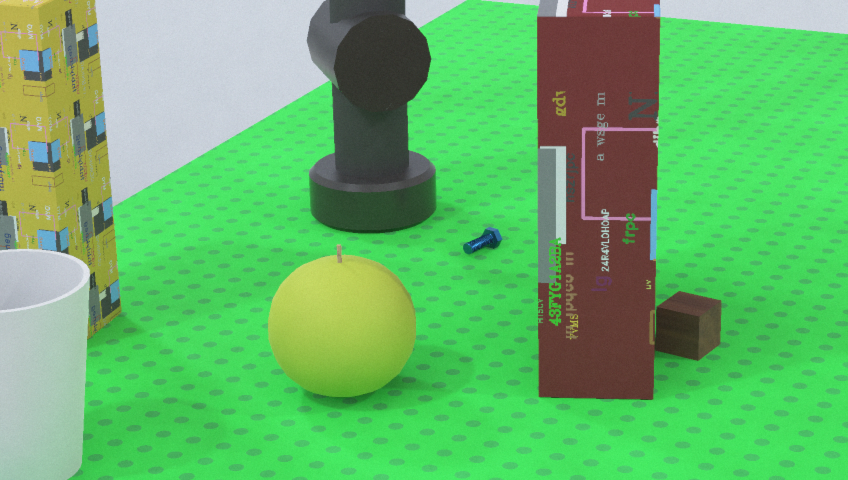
I want to know how far the bolt located at (x=484, y=241) is from the camera. [meters] 1.33 m
I'd like the distance from the camera to the box located at (x=597, y=197). [meters] 1.08 m
Taking depth into account, what's the distance between the box located at (x=597, y=197) and the point at (x=185, y=392) (meters)? 0.26 m
